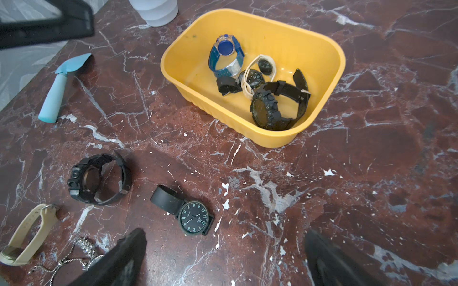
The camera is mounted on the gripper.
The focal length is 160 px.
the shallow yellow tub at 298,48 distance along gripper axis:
0.220 m.
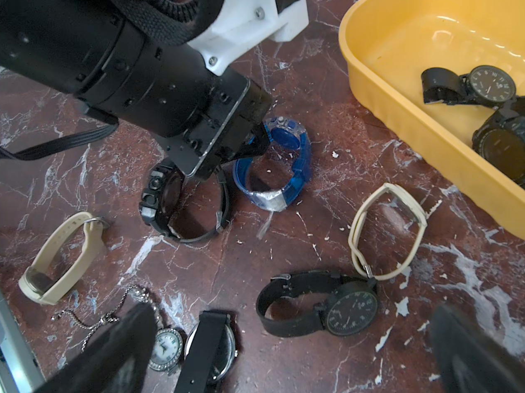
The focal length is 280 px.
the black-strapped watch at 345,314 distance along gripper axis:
0.064 m.
